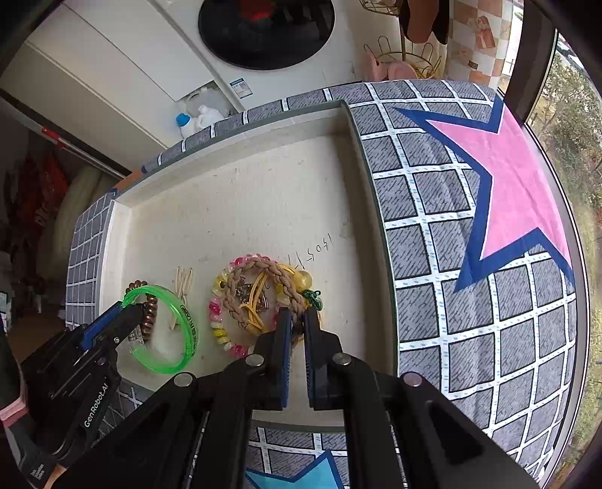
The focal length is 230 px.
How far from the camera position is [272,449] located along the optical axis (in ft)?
0.429

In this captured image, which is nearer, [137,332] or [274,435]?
[274,435]

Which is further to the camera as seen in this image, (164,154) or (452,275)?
(164,154)

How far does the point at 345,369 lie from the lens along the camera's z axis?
0.069 metres

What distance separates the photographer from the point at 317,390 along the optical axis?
6.5 cm

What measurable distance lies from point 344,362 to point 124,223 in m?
0.304

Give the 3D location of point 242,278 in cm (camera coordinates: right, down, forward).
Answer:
(-3.5, 1.4, 15.4)

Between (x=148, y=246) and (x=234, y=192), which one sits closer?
(x=234, y=192)

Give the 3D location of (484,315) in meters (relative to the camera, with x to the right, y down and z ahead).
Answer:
(0.123, 0.038, 0.109)

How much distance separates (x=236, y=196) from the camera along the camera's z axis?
0.187 m

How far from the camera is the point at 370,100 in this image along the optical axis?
0.168 m

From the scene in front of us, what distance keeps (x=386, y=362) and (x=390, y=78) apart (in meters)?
0.908

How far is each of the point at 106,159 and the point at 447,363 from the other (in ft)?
4.076

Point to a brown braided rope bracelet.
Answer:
(263, 269)

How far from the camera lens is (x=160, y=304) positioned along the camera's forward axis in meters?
0.189

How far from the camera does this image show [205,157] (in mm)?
190

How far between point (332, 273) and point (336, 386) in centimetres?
8.6

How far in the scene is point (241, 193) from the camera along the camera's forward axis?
18.6 cm

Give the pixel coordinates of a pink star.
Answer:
[508, 158]
